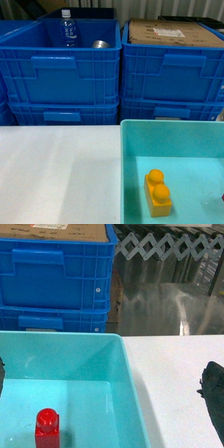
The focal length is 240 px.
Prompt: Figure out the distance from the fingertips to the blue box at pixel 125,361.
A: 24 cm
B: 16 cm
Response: A

